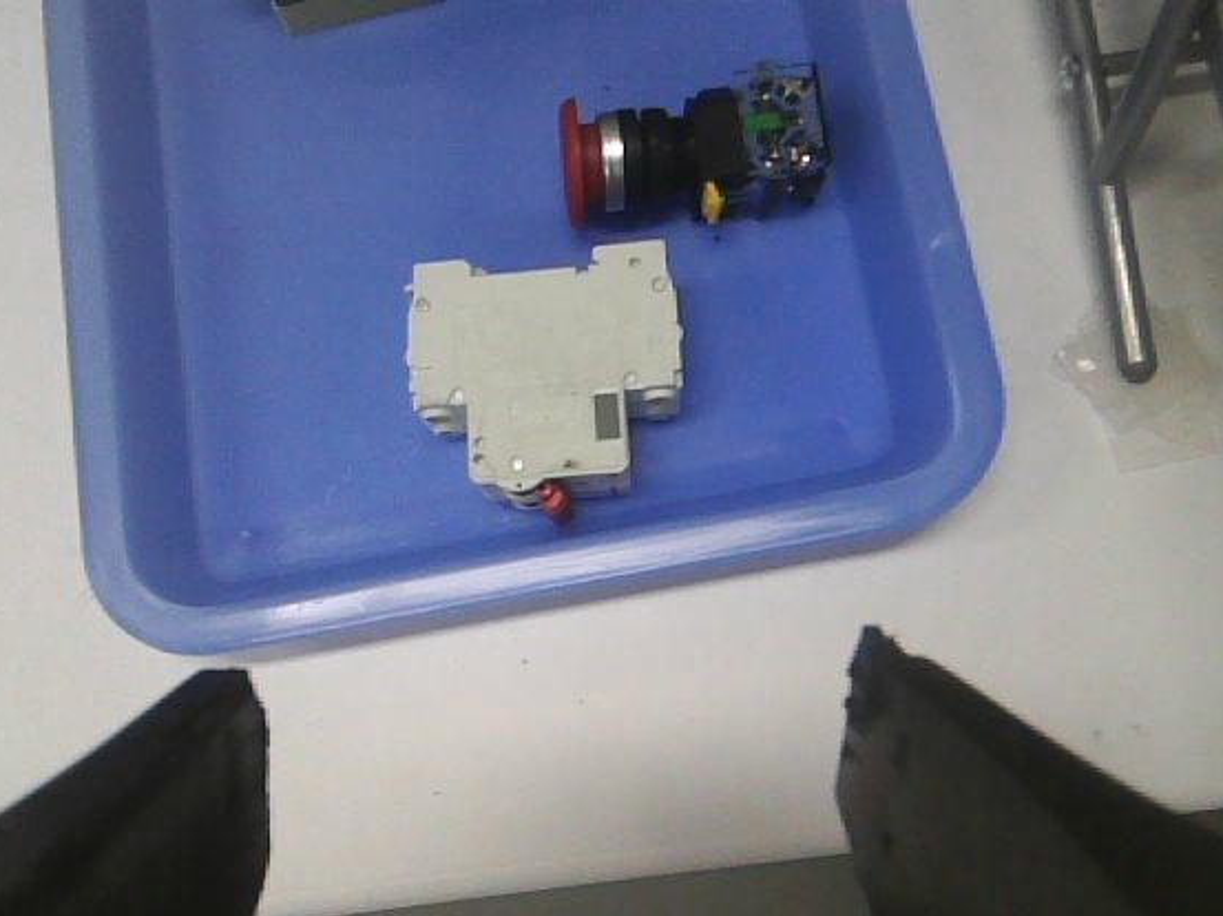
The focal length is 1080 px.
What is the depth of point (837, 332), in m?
0.334
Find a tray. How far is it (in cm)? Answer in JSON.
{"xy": [246, 266], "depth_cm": 35.7}
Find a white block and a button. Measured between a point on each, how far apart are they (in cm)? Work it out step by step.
White block: pixel (542, 361), depth ≈ 30.4 cm
Button: pixel (697, 149), depth ≈ 31.9 cm
Difference across the image ≈ 7.8 cm
Depth difference = 31.9 - 30.4 = 1.5 cm
Straight-line distance = √(difference across the image² + depth difference²) = √(7.8² + 1.5²) = 7.9 cm
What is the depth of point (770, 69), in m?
0.324
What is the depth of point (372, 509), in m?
0.337
